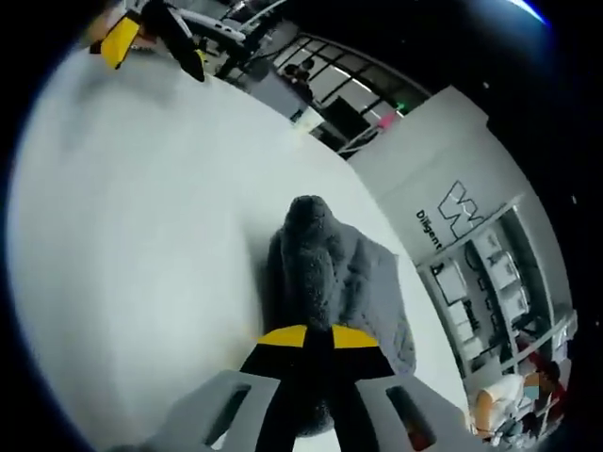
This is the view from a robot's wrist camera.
nearer of pixel column 392, row 150 and pixel column 298, row 126: pixel column 298, row 126
more distant of pixel column 472, row 292 / pixel column 166, row 324: pixel column 472, row 292
deeper object, pixel column 221, row 140 vs pixel column 416, row 315: pixel column 416, row 315
